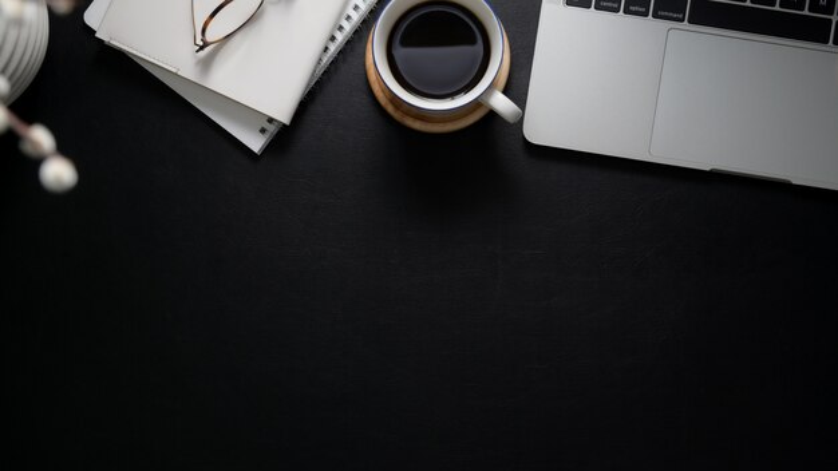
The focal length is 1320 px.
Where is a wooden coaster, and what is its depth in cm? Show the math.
Pixel: (425, 118)
Edge pixels: (375, 98), (502, 90)
Span in pixels = √((502 - 375)² + (98 - 90)²) = 127 px
Real span ≈ 9.0 cm
Depth = focal length · real span / span in pixels = 1320 · 9.0 / 127 = 93.5 cm
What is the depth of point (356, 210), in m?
0.950
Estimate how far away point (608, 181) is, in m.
0.947
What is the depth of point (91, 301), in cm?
96.2
